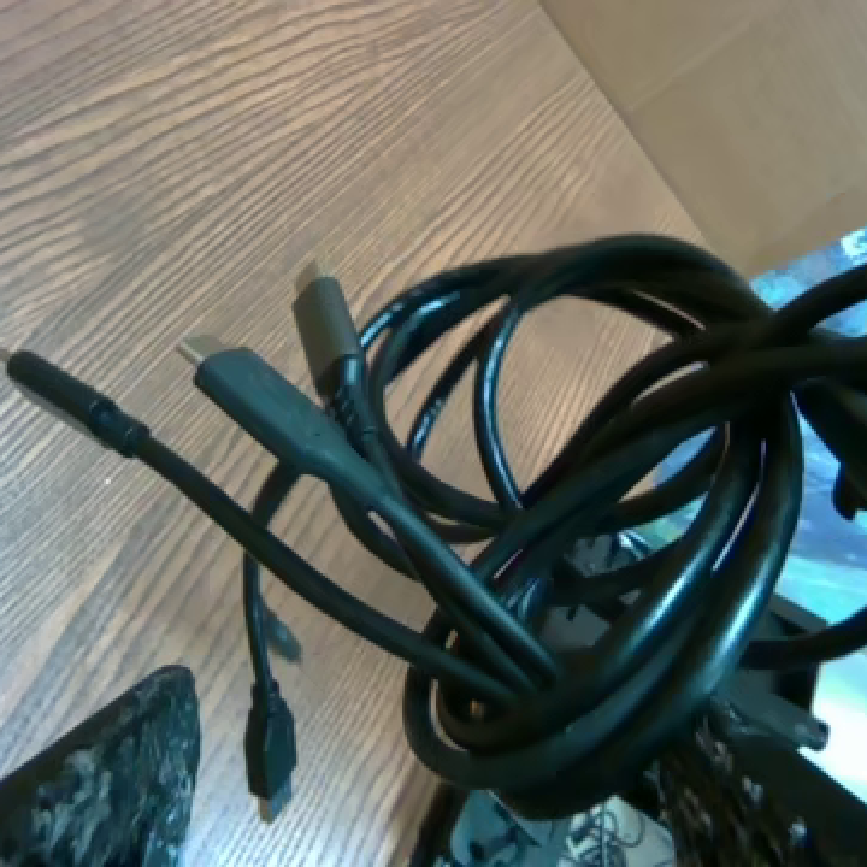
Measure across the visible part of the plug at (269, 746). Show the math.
True span ≈ 5.5 cm
Endpoints: (269, 689), (269, 820)
Apparent span = 820 - 689 = 131 px
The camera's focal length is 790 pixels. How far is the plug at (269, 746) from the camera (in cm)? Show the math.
Distance = focal length × true span / apparent span = 790 × 5.5 / 131 = 33.2 cm
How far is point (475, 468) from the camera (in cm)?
48.3
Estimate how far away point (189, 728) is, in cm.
9.2
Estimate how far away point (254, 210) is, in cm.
43.4
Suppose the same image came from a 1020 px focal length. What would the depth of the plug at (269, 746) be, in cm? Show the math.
Distance = focal length × true span / apparent span = 1020 × 5.5 / 131 = 42.8 cm
